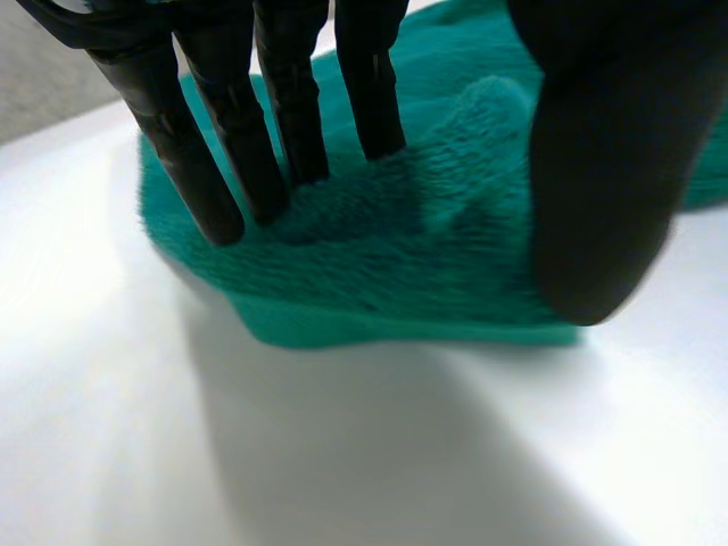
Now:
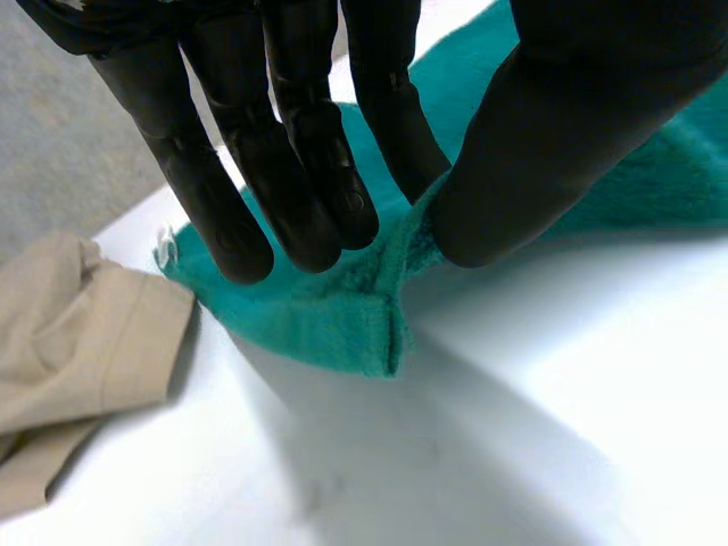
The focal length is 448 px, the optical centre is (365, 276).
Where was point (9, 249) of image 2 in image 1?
out of view
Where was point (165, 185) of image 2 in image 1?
[51, 128]
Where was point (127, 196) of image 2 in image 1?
[1, 128]
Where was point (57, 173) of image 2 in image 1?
out of view
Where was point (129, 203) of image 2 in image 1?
[2, 136]
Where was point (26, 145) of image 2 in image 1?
out of view
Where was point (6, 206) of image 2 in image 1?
out of view
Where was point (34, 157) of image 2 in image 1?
out of view
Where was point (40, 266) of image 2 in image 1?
out of view
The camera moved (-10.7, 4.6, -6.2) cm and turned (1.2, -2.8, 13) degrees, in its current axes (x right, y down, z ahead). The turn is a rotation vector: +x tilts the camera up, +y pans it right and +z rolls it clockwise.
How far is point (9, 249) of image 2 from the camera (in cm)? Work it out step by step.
In image 1: out of view, so can't triangulate
Depth ≈ 56.7 cm
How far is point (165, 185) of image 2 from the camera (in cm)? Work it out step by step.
In image 1: (51, 128)
Lens distortion: small
With the camera's turn undone = (51, 128) rotated by (-1.2, 2.8, -13) degrees = (61, 212)
Parallax in x = 61 − 165 = -104 px
Pixels from centre = 61 − 365 = -304 px
Depth = (focal length × move right − pixels from centre × move ahead) ÷ parallax = (448 × (-10.7) − (-304) × (-6.2)) ÷ (-104) = (-4793.6 − 1884.8) ÷ (-104) = -6678.4 ÷ (-104) = 64.2 cm
